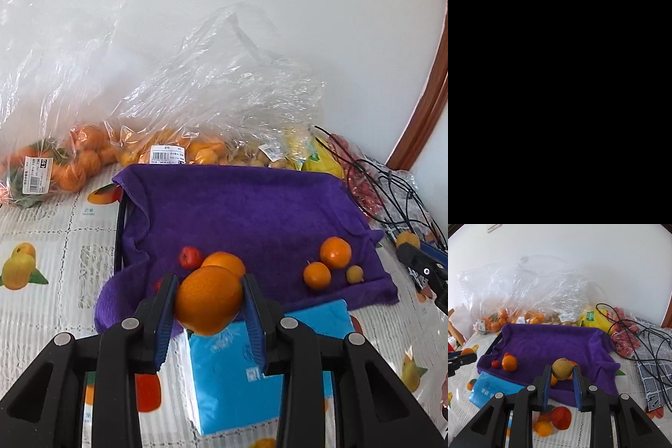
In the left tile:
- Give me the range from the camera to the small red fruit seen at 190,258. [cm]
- about 23.2cm
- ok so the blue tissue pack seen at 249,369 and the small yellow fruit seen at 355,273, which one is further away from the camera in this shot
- the small yellow fruit
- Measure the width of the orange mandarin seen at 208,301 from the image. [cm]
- about 2.9cm
